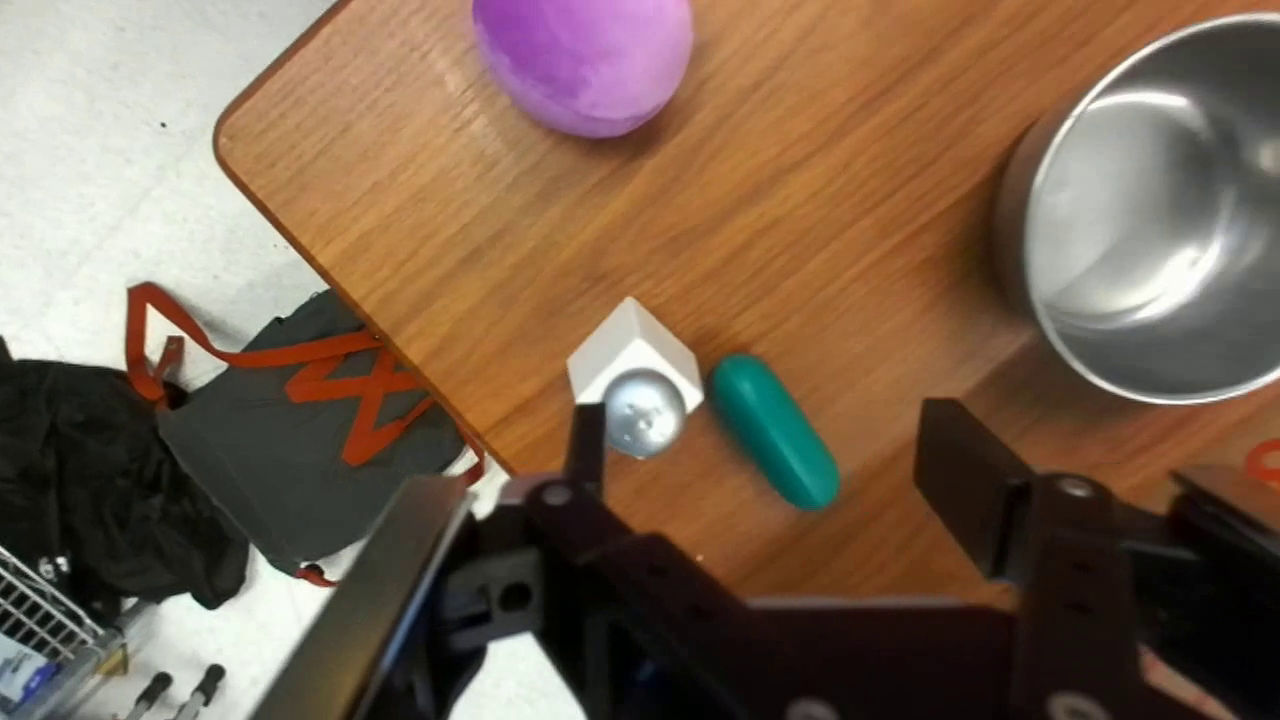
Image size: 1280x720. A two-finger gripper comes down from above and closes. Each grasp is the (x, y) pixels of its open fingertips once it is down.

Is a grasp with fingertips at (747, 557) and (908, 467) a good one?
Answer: No

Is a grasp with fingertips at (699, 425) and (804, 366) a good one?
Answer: Yes

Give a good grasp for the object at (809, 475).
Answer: [[719, 460], [823, 391]]

